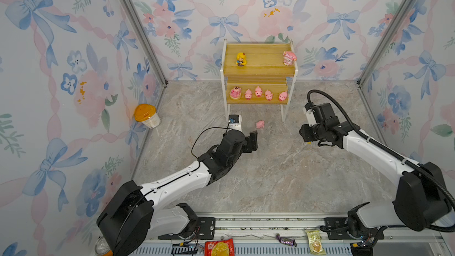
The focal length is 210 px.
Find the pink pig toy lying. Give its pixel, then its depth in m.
(268, 95), 0.928 m
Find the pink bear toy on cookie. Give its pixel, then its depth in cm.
(235, 93), 92.4 cm
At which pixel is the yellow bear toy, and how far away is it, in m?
(241, 56), 0.787 m
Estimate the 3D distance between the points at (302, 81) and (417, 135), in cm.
61.0
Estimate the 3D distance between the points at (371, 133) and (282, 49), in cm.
60.9
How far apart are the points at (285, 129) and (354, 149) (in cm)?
48.1
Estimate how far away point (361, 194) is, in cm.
84.1
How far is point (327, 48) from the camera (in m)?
1.098
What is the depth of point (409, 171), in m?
0.454
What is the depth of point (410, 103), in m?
0.894
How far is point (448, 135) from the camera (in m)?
0.714
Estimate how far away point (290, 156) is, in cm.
94.3
